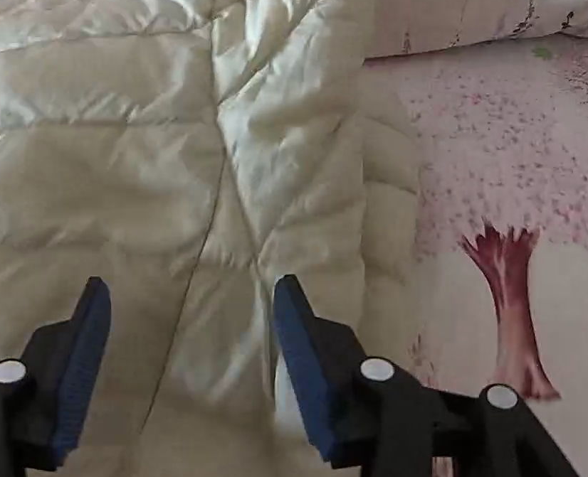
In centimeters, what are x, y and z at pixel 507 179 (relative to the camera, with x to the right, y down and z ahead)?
(14.1, -3.3, 25.7)

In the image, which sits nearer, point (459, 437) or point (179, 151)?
point (459, 437)

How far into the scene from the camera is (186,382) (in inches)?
5.44

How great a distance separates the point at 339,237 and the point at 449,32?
24.6 centimetres

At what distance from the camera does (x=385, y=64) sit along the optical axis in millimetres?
340

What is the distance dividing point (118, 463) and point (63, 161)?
11.1 cm

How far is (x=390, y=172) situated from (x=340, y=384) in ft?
0.485

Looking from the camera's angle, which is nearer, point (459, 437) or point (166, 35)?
point (459, 437)

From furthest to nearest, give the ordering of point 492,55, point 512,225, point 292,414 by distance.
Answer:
point 492,55, point 512,225, point 292,414

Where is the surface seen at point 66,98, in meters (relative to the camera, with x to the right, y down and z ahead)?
(-0.090, -0.056, 0.150)

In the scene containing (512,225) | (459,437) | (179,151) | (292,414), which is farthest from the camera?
(512,225)

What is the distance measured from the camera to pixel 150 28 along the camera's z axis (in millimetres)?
172

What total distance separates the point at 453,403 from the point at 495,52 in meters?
0.350

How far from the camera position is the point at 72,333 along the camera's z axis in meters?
0.088

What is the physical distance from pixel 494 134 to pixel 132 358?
10.56 inches

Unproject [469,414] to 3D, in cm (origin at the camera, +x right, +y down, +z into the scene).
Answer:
(3.8, 3.7, 8.1)

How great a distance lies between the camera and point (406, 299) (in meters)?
0.185

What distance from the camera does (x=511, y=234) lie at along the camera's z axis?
0.766 feet

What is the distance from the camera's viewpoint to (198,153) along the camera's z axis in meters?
0.157

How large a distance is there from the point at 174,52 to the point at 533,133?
0.829ft

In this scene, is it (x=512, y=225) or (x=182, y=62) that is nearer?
(x=182, y=62)

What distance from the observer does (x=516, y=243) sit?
0.752ft

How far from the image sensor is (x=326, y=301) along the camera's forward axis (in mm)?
155
